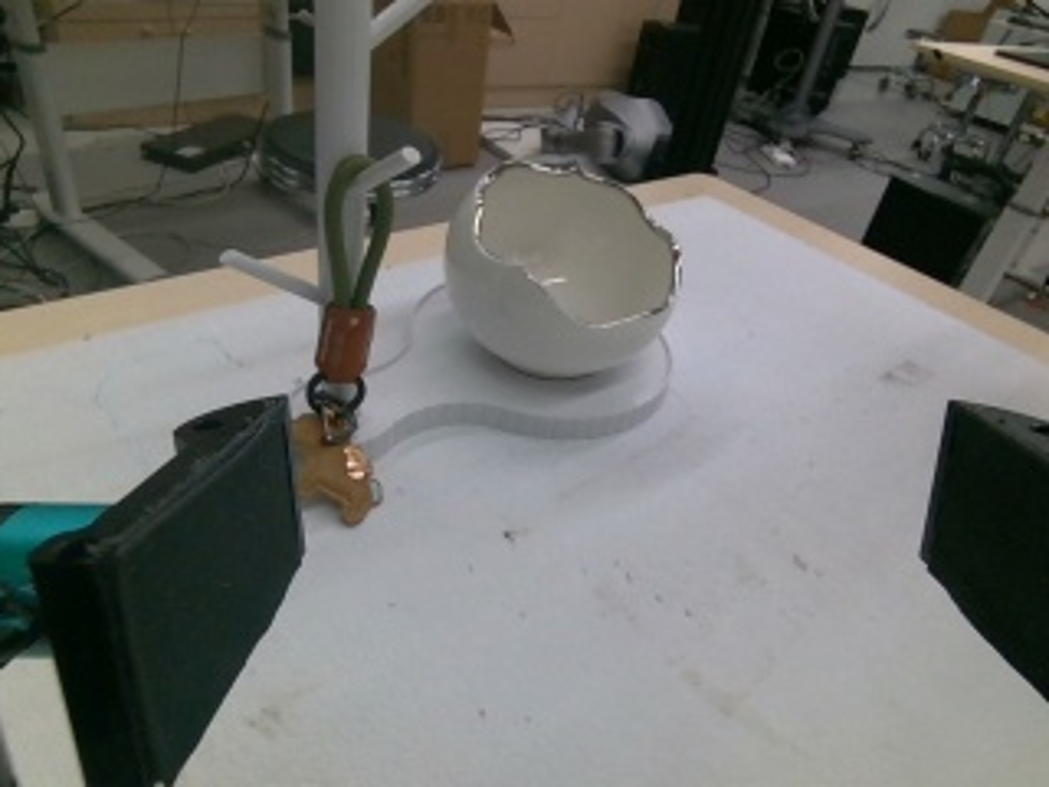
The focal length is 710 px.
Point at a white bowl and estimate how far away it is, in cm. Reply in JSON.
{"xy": [562, 263], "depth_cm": 45.0}
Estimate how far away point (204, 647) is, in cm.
6.6
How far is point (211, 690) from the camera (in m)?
0.067
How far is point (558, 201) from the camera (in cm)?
43.1
